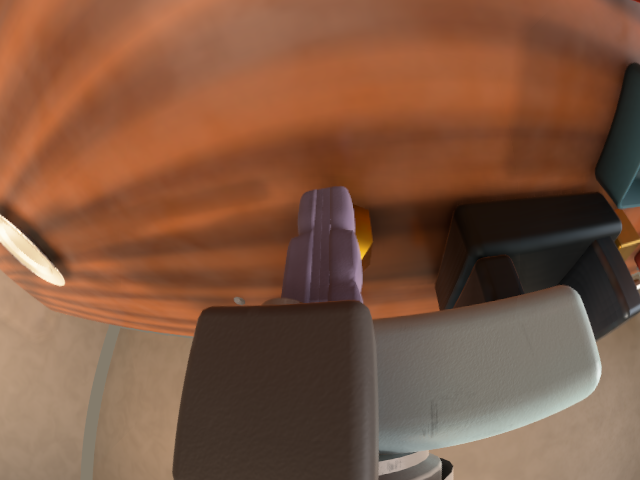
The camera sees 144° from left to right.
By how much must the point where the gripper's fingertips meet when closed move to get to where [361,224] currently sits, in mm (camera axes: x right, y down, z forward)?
(17, 10, 15)

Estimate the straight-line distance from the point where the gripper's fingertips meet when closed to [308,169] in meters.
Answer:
0.020

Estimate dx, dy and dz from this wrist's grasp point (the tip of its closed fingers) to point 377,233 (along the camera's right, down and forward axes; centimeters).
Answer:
(3.2, 1.4, 4.1)

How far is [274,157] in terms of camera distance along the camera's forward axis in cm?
11.8

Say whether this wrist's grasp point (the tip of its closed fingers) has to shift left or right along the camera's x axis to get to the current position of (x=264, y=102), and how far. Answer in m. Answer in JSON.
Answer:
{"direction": "left", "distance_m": 0.028}

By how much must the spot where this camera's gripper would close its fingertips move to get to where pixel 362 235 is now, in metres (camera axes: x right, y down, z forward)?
(0.017, 0.016, 0.010)

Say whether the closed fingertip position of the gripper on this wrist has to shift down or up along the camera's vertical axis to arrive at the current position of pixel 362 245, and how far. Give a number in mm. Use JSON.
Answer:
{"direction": "down", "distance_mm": 21}

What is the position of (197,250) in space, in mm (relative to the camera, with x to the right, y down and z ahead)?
(-94, 8, 180)

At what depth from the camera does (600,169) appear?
0.088m

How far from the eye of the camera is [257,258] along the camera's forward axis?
0.185 meters

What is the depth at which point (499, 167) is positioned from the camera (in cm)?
11.2

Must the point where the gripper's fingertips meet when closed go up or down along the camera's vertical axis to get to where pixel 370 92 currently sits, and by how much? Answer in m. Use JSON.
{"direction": "up", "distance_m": 0.042}

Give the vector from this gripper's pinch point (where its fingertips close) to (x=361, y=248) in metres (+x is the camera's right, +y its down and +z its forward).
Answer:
(0.016, 0.023, 0.009)

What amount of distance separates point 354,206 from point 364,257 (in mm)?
29

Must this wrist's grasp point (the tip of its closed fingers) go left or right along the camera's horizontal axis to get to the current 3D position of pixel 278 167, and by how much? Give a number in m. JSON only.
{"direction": "left", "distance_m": 0.025}

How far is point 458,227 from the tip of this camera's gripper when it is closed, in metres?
0.074

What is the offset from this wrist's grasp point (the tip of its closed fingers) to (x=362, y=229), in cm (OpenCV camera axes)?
(1.8, 1.3, 1.3)

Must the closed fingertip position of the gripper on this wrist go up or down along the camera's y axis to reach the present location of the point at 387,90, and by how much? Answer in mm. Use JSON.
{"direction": "up", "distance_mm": 43}
